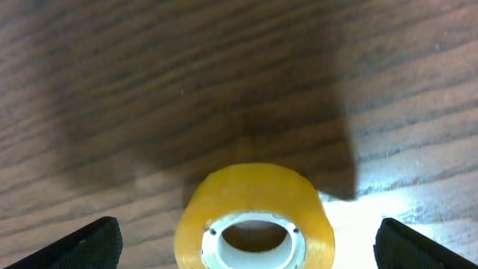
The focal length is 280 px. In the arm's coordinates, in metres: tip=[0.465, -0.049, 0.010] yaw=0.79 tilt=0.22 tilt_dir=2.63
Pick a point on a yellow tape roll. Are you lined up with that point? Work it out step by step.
Yellow tape roll: at (254, 236)
Where the gripper would land: (243, 232)
Gap right in the image ≈ 0.003 m
Gap up in the image ≈ -0.012 m
Image right, in the arm's axes = (cos(yaw), sin(yaw)) = (cos(0.79), sin(0.79)) = (0.704, 0.710)
Image up, in the arm's axes = (-sin(yaw), cos(yaw)) = (-0.710, 0.704)
Move = gap right * image right + gap up * image up = 0.003 * (0.704, 0.710) + (-0.012) * (-0.710, 0.704) = (0.011, -0.006) m
Target = tip + move = (0.465, -0.049) + (0.011, -0.006) = (0.476, -0.055) m
Distance to move = sqrt(0.011^2 + (-0.006)^2) = 0.013 m
Lined up (within 0.02 m)? 0.013 < 0.02, so yes
